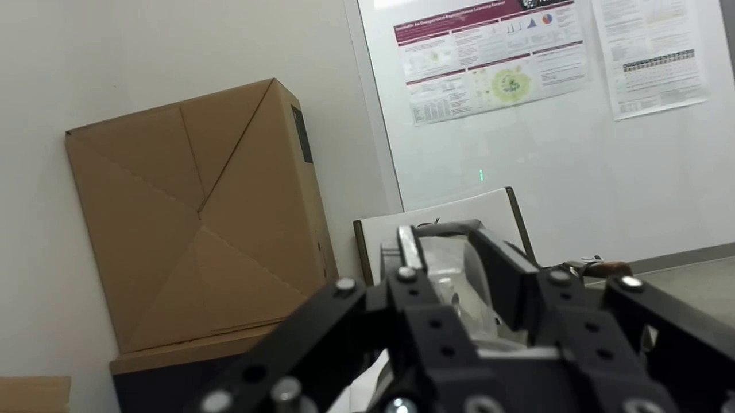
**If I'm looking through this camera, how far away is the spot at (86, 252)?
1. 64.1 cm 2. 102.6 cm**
2

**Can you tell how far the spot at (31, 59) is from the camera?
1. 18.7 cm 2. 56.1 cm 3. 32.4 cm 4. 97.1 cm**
4

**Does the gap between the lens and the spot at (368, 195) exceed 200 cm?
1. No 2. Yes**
1

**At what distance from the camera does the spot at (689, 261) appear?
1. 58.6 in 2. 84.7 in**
2

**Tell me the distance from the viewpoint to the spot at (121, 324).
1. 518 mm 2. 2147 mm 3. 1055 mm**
3

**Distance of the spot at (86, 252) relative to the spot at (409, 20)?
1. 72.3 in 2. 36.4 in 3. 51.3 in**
1

